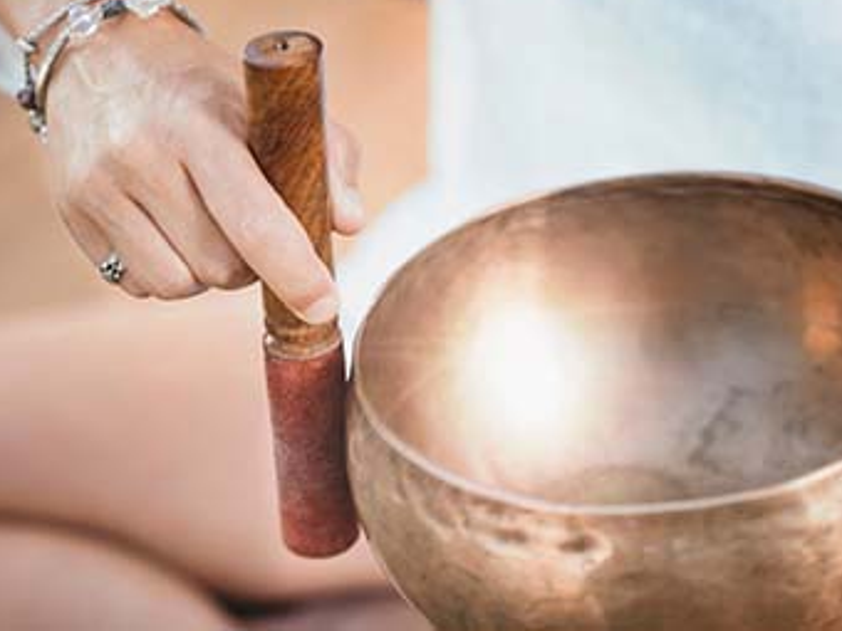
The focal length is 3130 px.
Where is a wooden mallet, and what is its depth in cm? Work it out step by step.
Position in the image: (283, 330)
Endpoints: (283, 33), (318, 553)
Span in pixels = √((318 − 283)² + (553 − 33)²) = 521 px
Physical span ≈ 16.3 cm
Distance from the camera = focal length × physical span / span in pixels = 3130 × 16.3 / 521 = 97.9 cm
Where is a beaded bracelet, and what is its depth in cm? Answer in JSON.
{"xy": [82, 30], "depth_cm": 109.1}
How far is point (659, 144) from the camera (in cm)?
128.6
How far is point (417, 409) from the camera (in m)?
1.06
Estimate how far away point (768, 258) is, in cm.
107.7
